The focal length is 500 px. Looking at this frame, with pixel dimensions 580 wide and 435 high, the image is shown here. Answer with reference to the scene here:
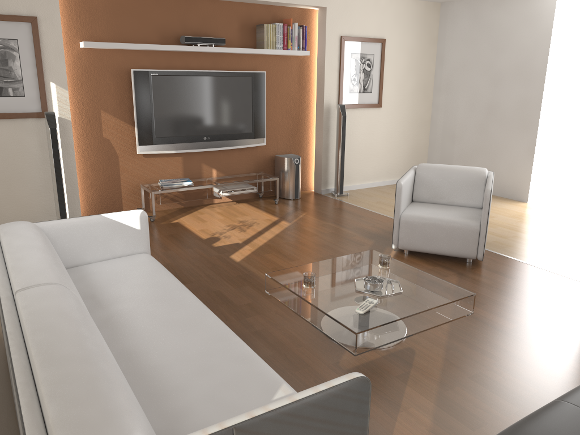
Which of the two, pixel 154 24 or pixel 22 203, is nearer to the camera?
pixel 22 203

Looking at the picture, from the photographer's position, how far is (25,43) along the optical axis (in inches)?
176

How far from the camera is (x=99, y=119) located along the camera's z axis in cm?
521

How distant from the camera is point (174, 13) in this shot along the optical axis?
536 centimetres

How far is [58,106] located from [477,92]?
513cm

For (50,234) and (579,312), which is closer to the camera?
(50,234)

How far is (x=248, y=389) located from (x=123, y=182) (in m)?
4.11

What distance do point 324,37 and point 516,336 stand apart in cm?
438

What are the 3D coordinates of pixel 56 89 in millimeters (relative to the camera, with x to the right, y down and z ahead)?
(-2188, -1201, 4703)

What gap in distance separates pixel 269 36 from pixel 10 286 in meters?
4.48

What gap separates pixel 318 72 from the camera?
20.9 feet

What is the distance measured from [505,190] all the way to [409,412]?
4.94 meters

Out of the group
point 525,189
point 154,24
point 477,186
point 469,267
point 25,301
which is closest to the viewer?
point 25,301

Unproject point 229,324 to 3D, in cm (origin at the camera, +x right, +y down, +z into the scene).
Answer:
(-38, 67, 316)

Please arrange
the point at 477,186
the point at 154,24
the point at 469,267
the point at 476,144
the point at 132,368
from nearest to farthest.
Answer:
the point at 132,368 → the point at 469,267 → the point at 477,186 → the point at 154,24 → the point at 476,144

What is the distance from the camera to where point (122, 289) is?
274cm

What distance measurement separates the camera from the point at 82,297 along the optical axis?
2658mm

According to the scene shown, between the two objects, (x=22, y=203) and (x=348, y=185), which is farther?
(x=348, y=185)

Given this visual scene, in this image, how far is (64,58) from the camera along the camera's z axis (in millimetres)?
4901

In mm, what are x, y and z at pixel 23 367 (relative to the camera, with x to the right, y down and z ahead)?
(-799, 451, 1506)

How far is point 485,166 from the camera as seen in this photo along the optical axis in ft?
22.2

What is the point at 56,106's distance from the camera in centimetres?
474

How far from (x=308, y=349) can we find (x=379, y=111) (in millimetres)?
4703
